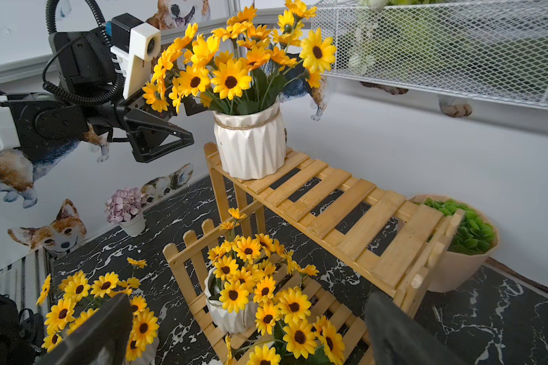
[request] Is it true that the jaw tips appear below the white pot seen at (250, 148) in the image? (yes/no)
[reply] Yes.
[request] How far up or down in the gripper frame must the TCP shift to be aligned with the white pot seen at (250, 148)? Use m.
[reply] Move the gripper 0.021 m down.
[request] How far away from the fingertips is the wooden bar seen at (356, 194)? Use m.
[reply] Estimated at 0.204 m.
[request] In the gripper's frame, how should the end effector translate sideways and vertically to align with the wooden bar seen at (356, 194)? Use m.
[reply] Go 0.114 m right and 0.053 m down.
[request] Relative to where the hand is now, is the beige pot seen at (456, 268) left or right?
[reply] Right, I think.
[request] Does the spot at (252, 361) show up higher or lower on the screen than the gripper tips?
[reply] In the image, the spot at (252, 361) appears lower than the gripper tips.
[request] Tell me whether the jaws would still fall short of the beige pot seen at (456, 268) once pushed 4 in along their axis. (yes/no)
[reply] yes
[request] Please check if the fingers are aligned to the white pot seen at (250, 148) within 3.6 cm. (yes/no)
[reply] yes
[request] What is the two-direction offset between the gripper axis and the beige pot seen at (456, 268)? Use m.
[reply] It's 0.327 m right and 0.214 m down in the gripper's frame.
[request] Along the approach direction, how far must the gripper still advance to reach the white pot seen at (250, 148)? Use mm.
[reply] Estimated 205 mm.
